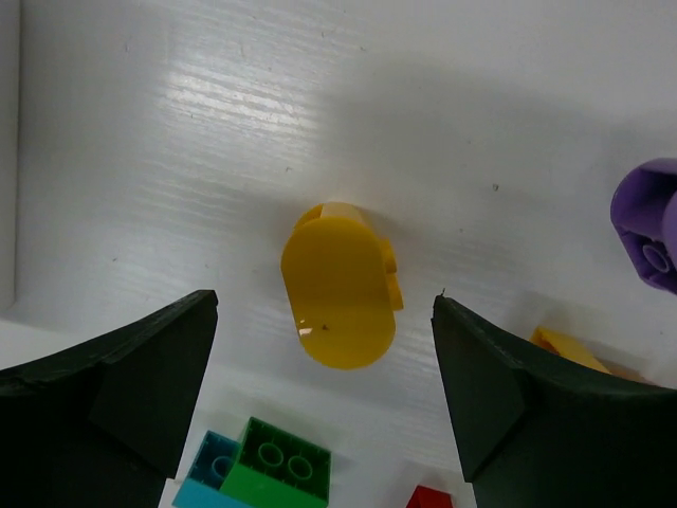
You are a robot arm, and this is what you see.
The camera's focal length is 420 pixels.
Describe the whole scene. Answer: A robot gripper's dark fingers reach in over a pale, glossy surface with a few specks on it. A yellow rounded toy piece sits between them, and other colourful toy pieces in blue, green, red, purple and yellow-orange lie around the bottom and right edges.
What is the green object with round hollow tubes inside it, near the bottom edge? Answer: It is a toy building brick, lying with its hollow underside showing.
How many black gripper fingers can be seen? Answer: Two black gripper fingers can be seen.
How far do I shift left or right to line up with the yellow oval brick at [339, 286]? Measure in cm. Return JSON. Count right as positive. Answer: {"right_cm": 0.6}
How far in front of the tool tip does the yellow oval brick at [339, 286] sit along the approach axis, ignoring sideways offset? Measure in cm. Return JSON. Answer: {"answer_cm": 1.0}
